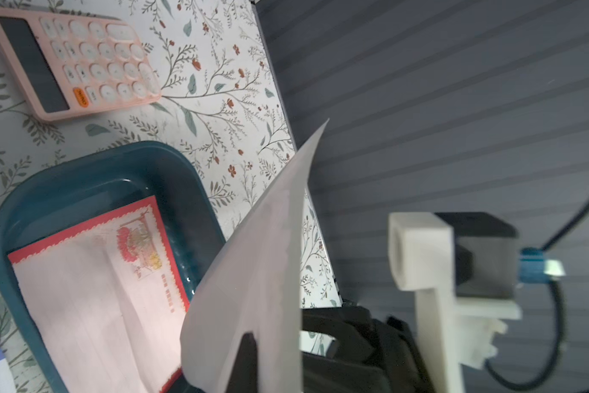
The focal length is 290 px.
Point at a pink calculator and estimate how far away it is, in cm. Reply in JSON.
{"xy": [78, 59], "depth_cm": 26.1}
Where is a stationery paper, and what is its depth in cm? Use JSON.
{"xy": [98, 276], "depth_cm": 24.6}
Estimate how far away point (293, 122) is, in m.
0.670
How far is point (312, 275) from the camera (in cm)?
54.5
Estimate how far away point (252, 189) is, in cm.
45.2
